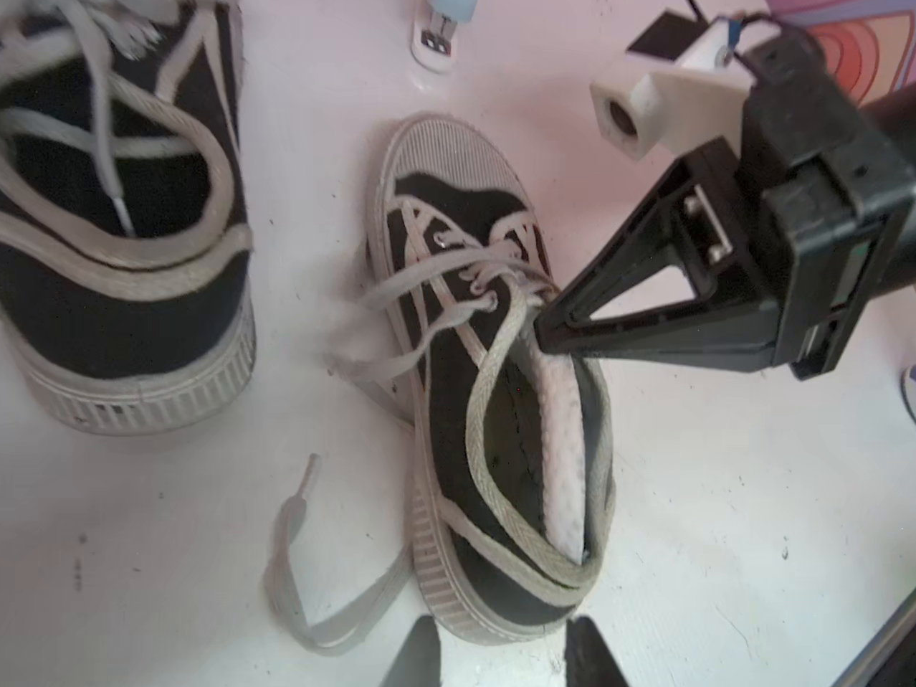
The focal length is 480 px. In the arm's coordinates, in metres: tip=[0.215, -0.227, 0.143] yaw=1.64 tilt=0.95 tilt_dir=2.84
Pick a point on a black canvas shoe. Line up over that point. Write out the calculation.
Black canvas shoe: pixel (448, 393)
Spot straight below the gripper: (358, 613)
Gap right in the image ≈ 0.012 m
Gap up in the image ≈ 0.073 m
Image right, in the arm's axes = (cos(yaw), sin(yaw)) = (cos(1.64), sin(1.64)) = (-0.069, 0.998)
Image up, in the arm's axes = (-sin(yaw), cos(yaw)) = (-0.998, -0.069)
Move = gap right * image right + gap up * image up = 0.012 * (-0.069, 0.998) + 0.073 * (-0.998, -0.069) = (-0.074, 0.007) m
Goal = tip + move = (0.215, -0.227) + (-0.074, 0.007) = (0.141, -0.220) m
Length of the move = sqrt((-0.074)^2 + 0.007^2) = 0.074 m
Lined up before the move (within 0.02 m)? 0.074 >= 0.02, so no
